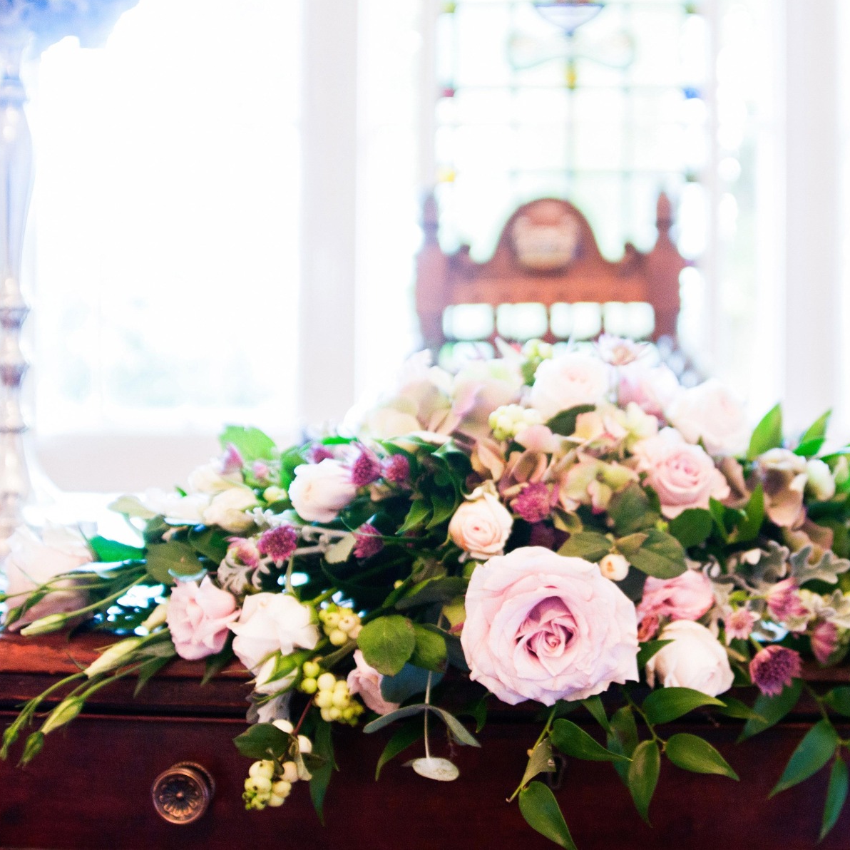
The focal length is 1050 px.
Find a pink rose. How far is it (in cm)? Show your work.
Pixel: (548, 628)
Edges: (467, 607), (636, 649)
Apparent size = √((636 − 467)² + (649 − 607)²) = 174 px
Real size ≈ 9.5 cm
Depth = focal length × real size ÷ apparent size = 1050 × 9.5 ÷ 174 = 57.3 cm
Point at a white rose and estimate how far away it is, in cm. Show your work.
Pixel: (42, 570)
Edges: (16, 630), (63, 528)
Apparent size = √((63 − 16)² + (630 − 528)²) = 112 px
Real size ≈ 7.5 cm
Depth = focal length × real size ÷ apparent size = 1050 × 7.5 ÷ 112 = 70.3 cm
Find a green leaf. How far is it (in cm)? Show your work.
Pixel: (323, 766)
Edges: (319, 821), (324, 723)
Apparent size = √((324 − 319)² + (821 − 723)²) = 98 px
Real size ≈ 5.6 cm
Depth = focal length × real size ÷ apparent size = 1050 × 5.6 ÷ 98 = 60.0 cm
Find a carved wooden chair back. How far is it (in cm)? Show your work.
Pixel: (548, 269)
Edges: (419, 272), (686, 264)
Apparent size = √((686 − 419)² + (272 − 264)²) = 267 px
Real size ≈ 47.2 cm
Depth = focal length × real size ÷ apparent size = 1050 × 47.2 ÷ 267 = 185.6 cm
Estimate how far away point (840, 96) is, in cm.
218.2
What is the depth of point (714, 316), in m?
2.240
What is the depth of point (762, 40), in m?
2.285
